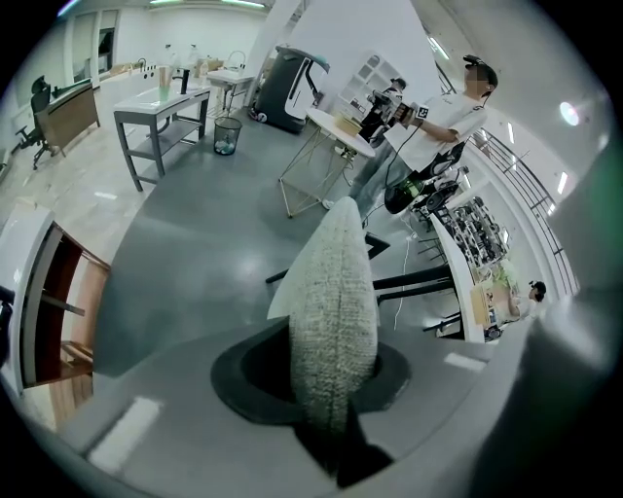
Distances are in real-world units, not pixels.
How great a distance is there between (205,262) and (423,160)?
1.356 meters

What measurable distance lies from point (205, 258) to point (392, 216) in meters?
2.514

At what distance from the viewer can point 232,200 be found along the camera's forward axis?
0.930 meters

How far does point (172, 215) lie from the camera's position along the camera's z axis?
0.691 meters

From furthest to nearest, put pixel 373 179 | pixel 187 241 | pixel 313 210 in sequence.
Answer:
pixel 313 210, pixel 373 179, pixel 187 241

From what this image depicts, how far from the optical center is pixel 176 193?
749 mm

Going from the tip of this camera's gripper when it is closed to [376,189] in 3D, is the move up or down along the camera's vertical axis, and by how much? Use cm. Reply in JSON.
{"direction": "up", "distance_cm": 45.5}

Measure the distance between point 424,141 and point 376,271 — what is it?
113.7cm

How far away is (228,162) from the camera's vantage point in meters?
1.054

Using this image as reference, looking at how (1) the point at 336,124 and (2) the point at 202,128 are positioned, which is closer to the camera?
(1) the point at 336,124

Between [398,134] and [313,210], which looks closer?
[398,134]

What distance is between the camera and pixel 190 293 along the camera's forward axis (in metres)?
0.603

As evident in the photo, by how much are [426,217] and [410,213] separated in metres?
0.903

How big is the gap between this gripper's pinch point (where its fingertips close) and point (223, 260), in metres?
0.799

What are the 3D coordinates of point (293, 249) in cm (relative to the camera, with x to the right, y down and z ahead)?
(-9.7, 2.0, 100.1)

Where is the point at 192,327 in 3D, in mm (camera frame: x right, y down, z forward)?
(-552, 388, 545)

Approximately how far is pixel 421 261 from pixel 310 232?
204.9 centimetres

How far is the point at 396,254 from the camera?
1708 millimetres

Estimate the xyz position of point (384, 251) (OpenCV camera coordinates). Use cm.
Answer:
(90.0, 5.7, 159.4)

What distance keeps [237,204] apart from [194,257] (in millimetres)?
450

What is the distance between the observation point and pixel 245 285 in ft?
2.485

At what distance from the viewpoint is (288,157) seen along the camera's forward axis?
1.484 metres

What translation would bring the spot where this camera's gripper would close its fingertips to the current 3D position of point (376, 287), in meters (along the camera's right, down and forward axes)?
(0.394, 0.187, 0.690)

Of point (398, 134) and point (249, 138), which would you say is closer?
point (398, 134)

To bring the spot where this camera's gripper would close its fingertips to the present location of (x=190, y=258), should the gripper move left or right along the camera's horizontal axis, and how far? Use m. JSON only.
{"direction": "left", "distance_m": 0.635}

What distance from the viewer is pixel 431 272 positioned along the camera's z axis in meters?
0.552

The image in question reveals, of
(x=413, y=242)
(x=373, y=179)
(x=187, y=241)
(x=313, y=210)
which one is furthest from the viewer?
(x=413, y=242)
